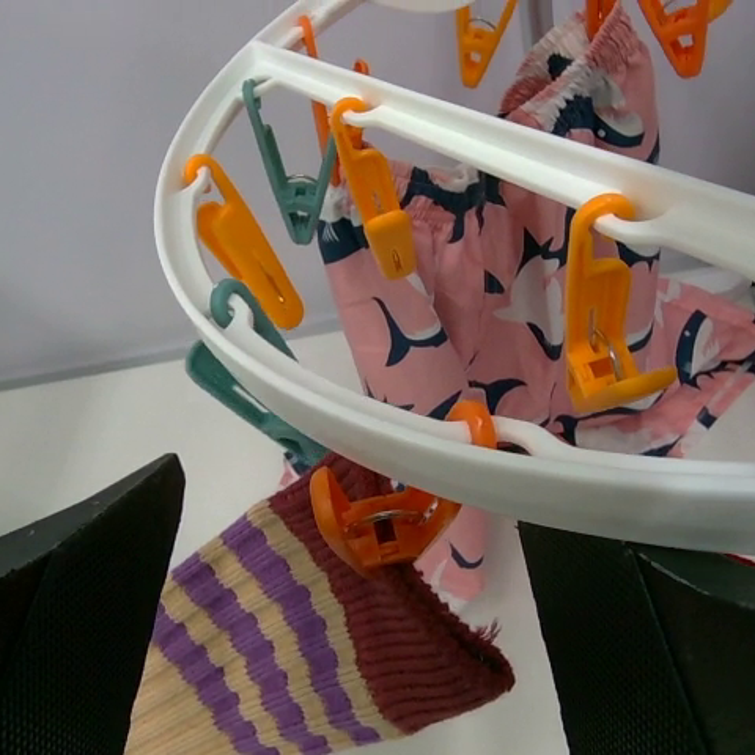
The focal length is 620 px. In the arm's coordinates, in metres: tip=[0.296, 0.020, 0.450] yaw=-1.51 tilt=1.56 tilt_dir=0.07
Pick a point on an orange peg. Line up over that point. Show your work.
Orange peg: at (230, 232)
Spot straight below the gripper: (346, 466)
Gap right in the picture ≈ -0.034 m
Gap up in the picture ≈ 0.081 m
Picture right, in the arm's axes = (cos(yaw), sin(yaw)) = (cos(-1.51), sin(-1.51)) = (0.061, -0.998)
Picture up, in the arm's axes = (-sin(yaw), cos(yaw)) = (0.998, 0.061)
Move = gap right · picture right + gap up · picture up = -0.034 · (0.061, -0.998) + 0.081 · (0.998, 0.061) = (0.079, 0.039) m
Target = tip + move = (0.296, 0.020) + (0.079, 0.039) = (0.375, 0.059) m
Length of the move = √(0.079² + 0.039²) = 0.088 m
Already lined up (within 0.02 m)? 0.088 ≥ 0.02, so no
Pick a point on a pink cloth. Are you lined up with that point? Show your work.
Pink cloth: at (409, 323)
Spot straight below the gripper: (346, 466)
Gap right in the picture ≈ -0.006 m, ignoring height (the point only appears right of the landing spot because of the viewpoint)
Gap up in the picture ≈ 0.168 m
Picture right, in the arm's axes = (cos(yaw), sin(yaw)) = (cos(-1.51), sin(-1.51)) = (0.061, -0.998)
Picture up, in the arm's axes = (-sin(yaw), cos(yaw)) = (0.998, 0.061)
Move = gap right · picture right + gap up · picture up = -0.006 · (0.061, -0.998) + 0.168 · (0.998, 0.061) = (0.167, 0.016) m
Target = tip + move = (0.296, 0.020) + (0.167, 0.016) = (0.463, 0.036) m
Length of the move = √(0.167² + 0.016²) = 0.168 m
Lined up (within 0.02 m)? 0.168 ≥ 0.02, so no
